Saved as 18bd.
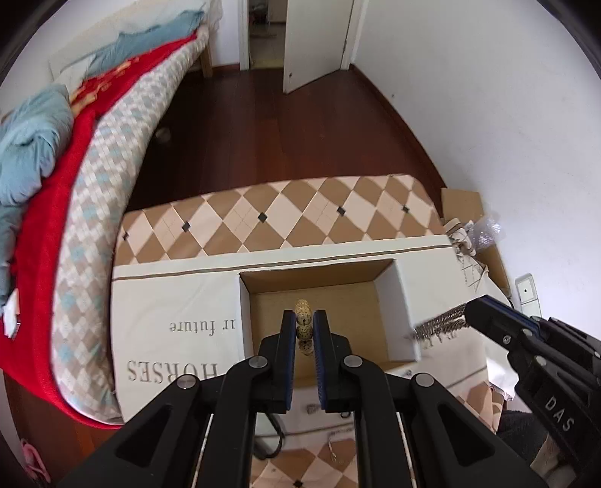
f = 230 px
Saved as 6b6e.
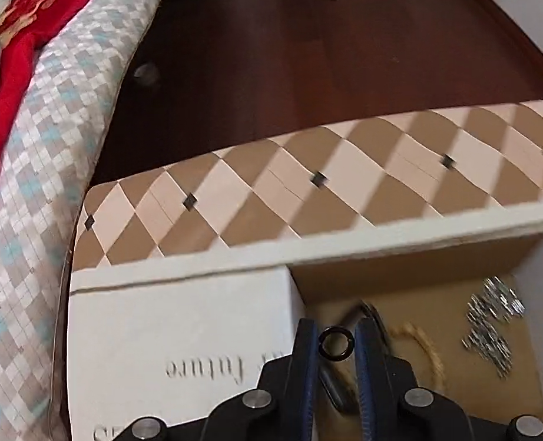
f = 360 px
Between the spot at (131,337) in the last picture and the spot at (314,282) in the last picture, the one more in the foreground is the spot at (314,282) in the last picture.
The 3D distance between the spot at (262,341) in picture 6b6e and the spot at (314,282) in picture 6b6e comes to 67 millimeters.
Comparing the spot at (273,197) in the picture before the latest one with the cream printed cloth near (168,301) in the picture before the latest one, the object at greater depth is the spot at (273,197) in the picture before the latest one.
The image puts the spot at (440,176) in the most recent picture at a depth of 294 millimeters.
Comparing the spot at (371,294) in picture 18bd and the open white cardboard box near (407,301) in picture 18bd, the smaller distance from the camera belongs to the open white cardboard box near (407,301) in picture 18bd.
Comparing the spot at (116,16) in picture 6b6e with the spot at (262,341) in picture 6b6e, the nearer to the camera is the spot at (262,341) in picture 6b6e.
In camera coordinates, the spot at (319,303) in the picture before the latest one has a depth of 289 millimeters.
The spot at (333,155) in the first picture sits 1050 millimeters from the camera.
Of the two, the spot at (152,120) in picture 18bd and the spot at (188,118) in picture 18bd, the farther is the spot at (188,118) in picture 18bd.
